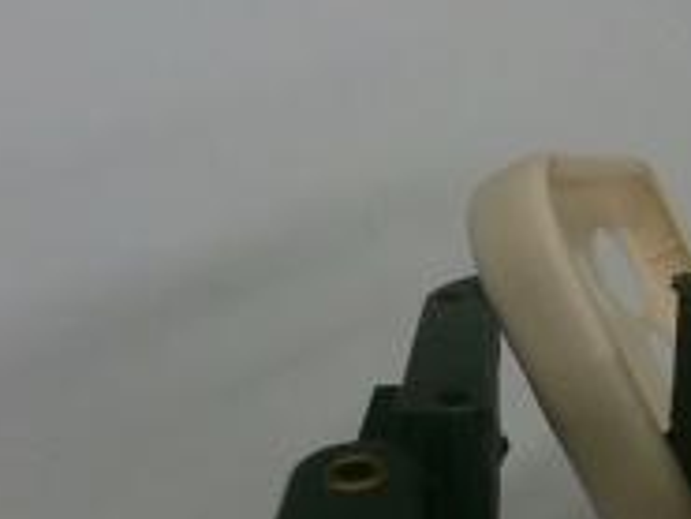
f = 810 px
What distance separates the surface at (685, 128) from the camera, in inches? 11.9 in
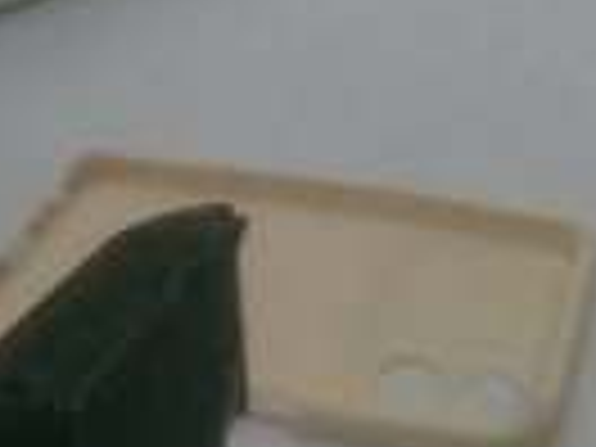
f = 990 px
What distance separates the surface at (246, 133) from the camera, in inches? 13.5 in
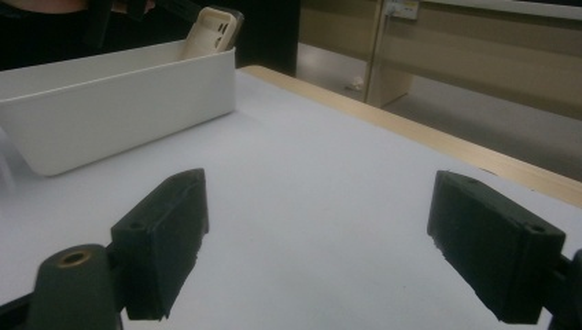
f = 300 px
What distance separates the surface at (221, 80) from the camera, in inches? 16.4 in
